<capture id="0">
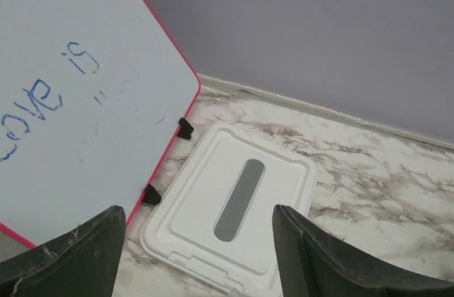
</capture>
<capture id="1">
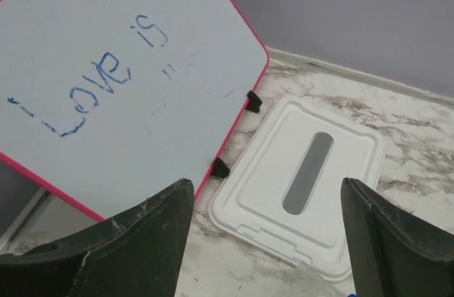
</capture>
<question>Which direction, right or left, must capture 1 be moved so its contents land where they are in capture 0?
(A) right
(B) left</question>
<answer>(B)</answer>
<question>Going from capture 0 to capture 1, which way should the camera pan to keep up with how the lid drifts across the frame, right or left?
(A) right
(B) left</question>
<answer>(A)</answer>
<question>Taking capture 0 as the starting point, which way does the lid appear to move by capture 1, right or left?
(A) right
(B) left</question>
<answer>(A)</answer>
